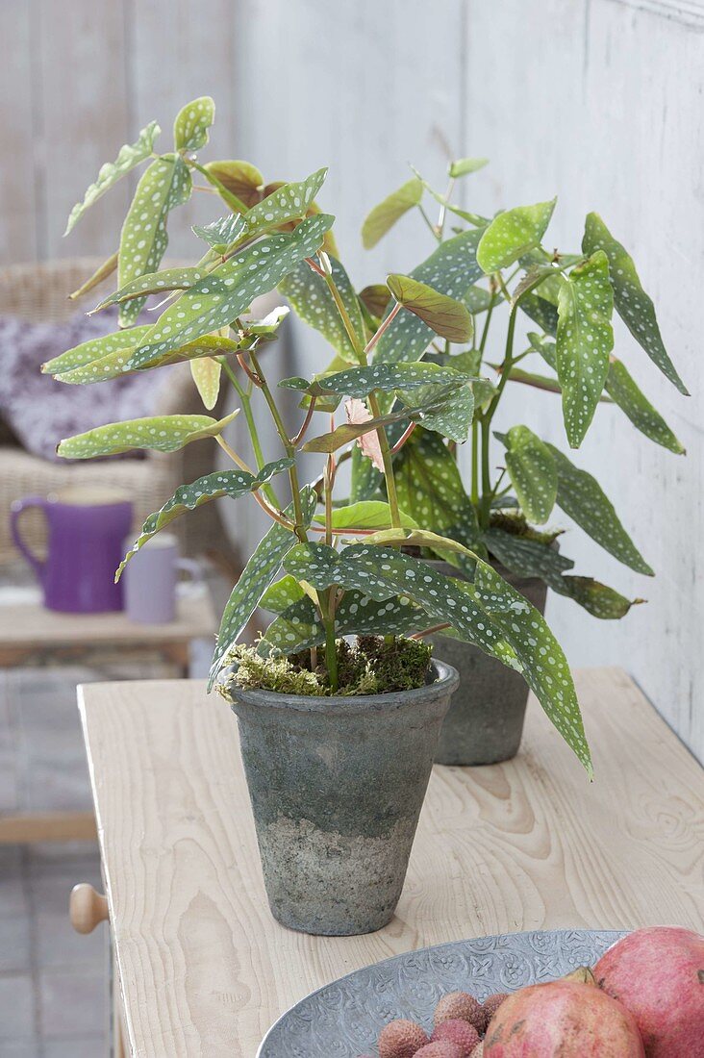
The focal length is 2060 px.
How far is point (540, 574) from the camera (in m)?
1.496
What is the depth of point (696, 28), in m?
1.522
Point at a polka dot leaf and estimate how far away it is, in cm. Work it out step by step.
Location: (230, 289)
Edge pixels: (133, 360), (332, 218)
Size in the image = √((332 − 133)² + (360 − 218)²) = 244 px
True size ≈ 14.0 cm
Depth = focal length × true size ÷ size in the image = 2060 × 14.0 ÷ 244 = 118.2 cm
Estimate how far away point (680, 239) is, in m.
1.577
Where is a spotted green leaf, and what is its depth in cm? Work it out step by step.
Location: (535, 656)
Edge pixels: (480, 561), (591, 772)
Size in the image = √((591 − 480)² + (772 − 561)²) = 238 px
True size ≈ 14.6 cm
Depth = focal length × true size ÷ size in the image = 2060 × 14.6 ÷ 238 = 126.4 cm
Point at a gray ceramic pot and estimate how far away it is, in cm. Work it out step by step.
Location: (338, 796)
Edge pixels: (314, 932), (357, 697)
Size in the image = √((357 − 314)² + (932 − 697)²) = 239 px
True size ≈ 14.9 cm
Depth = focal length × true size ÷ size in the image = 2060 × 14.9 ÷ 239 = 128.4 cm
